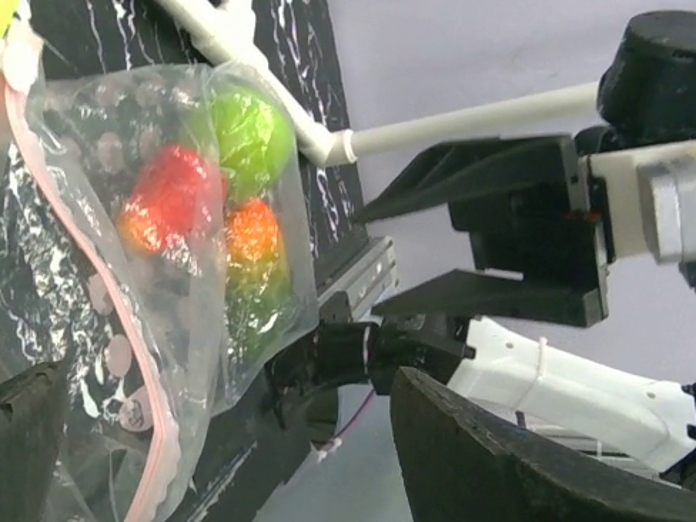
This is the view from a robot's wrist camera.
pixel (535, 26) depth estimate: 74.4 centimetres
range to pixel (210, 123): 37.7 centimetres
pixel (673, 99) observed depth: 37.6 centimetres
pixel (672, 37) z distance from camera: 37.3 centimetres
